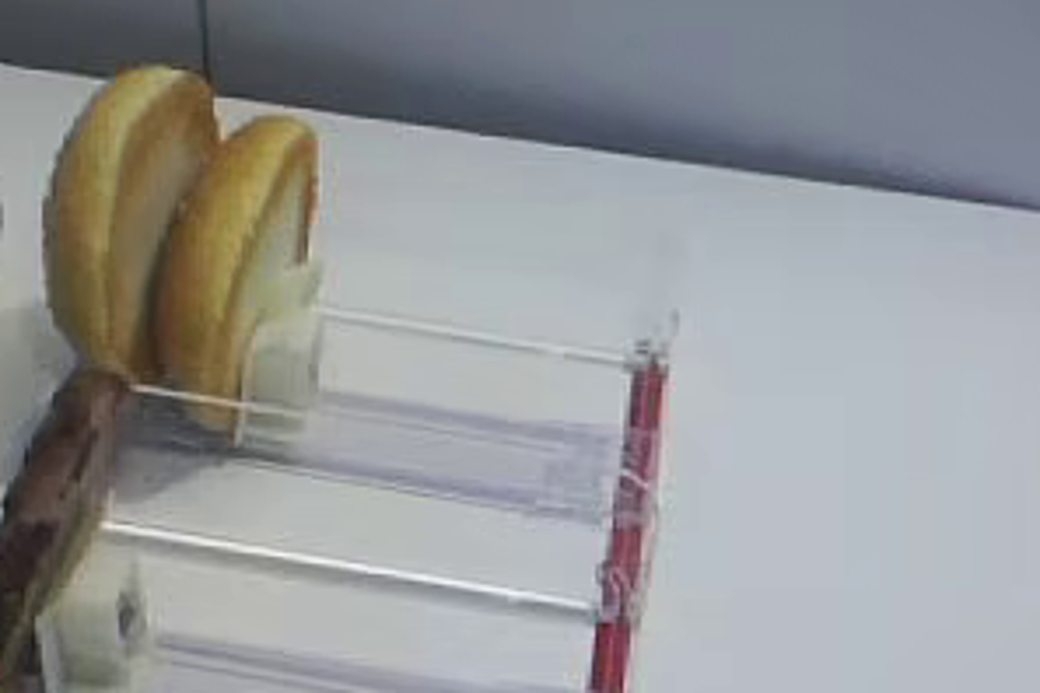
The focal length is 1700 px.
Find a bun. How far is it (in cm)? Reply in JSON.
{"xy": [141, 138], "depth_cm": 47.3}
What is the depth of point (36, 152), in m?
0.65
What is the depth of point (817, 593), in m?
0.51
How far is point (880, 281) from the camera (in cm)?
61.5
